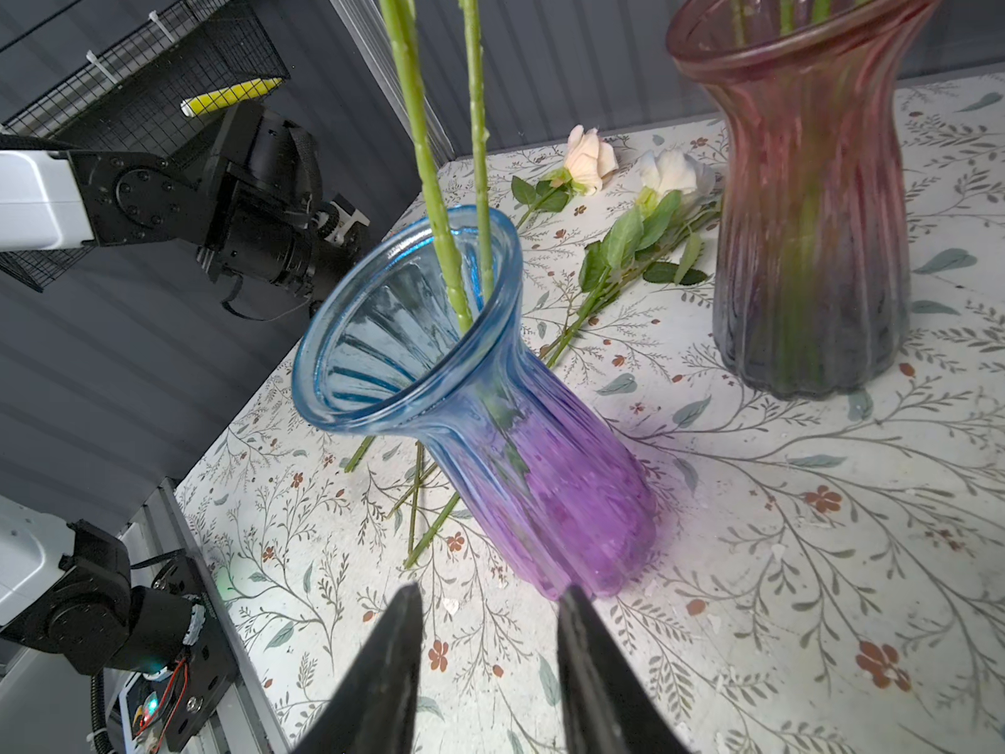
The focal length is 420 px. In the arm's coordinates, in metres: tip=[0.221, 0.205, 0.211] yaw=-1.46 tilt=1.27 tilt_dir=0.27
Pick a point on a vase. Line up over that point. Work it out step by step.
Vase: pixel (811, 286)
Spot straight below the gripper: (659, 719)
Offset right in the image ≈ 0.138 m
Offset up in the image ≈ 0.148 m
Image right, in the arm's axes = (cos(yaw), sin(yaw)) = (cos(-1.46), sin(-1.46)) = (0.111, -0.994)
Image up, in the arm's axes = (-sin(yaw), cos(yaw)) = (0.994, 0.111)
Move = offset right × image right + offset up × image up = 0.138 × (0.111, -0.994) + 0.148 × (0.994, 0.111) = (0.162, -0.121) m
New position = tip + move = (0.221, 0.205) + (0.162, -0.121) = (0.383, 0.084) m
Length of the move = √(0.162² + (-0.121)²) = 0.202 m
Lined up before the move (within 0.02 m)? 0.202 ≥ 0.02, so no
